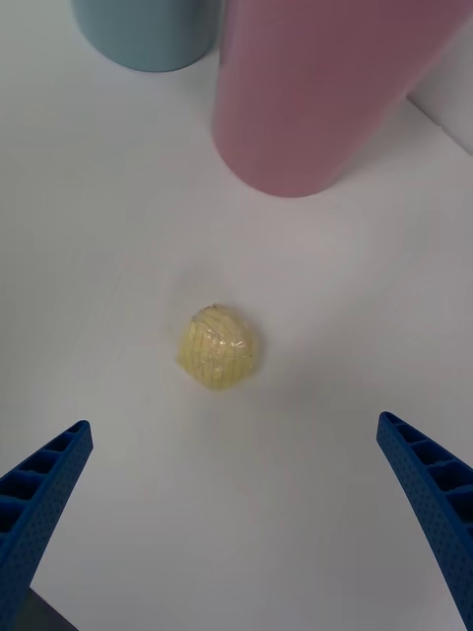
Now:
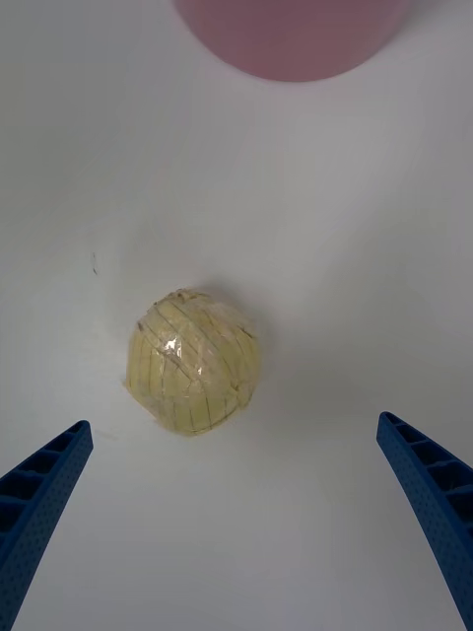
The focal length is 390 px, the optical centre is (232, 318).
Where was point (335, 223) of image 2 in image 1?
[302, 277]
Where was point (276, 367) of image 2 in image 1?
[265, 361]
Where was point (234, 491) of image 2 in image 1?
[234, 442]
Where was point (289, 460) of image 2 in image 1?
[271, 423]
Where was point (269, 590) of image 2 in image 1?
[254, 514]
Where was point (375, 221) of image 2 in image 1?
[326, 278]
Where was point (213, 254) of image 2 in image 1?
[229, 288]
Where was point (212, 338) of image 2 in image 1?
[239, 327]
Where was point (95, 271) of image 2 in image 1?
[154, 292]
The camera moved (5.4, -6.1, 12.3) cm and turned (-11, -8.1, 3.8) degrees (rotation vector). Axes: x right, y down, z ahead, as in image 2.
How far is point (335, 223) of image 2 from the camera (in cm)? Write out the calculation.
Match in image 1: (302, 277)
Lens distortion: small
Corrected for the turn = (302, 277) rotated by (11, 8.1, -3.8) degrees = (359, 189)
Shift in y = 189 - 223 = -34 px
Pixels from centre = 189 - 318 = -129 px
Depth = (focal length * move down - pixels from centre * move ahead) / shift = (390 * (-6.1) - (-129) * 12.3) / (-34) = (-2379 - (-1586.7)) / (-34) = -792.3 / (-34) = 23.3 cm
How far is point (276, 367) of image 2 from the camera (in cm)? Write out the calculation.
Match in image 1: (265, 361)
Lens distortion: small
Corrected for the turn = (265, 361) rotated by (11, 8.1, -3.8) degrees = (322, 282)
Shift in y = 282 - 367 = -85 px
Pixels from centre = 282 - 318 = -36 px
Depth = (focal length * move down - pixels from centre * move ahead) / shift = (390 * (-6.1) - (-36) * 12.3) / (-85) = (-2379 - (-442.8)) / (-85) = -1936.2 / (-85) = 22.8 cm
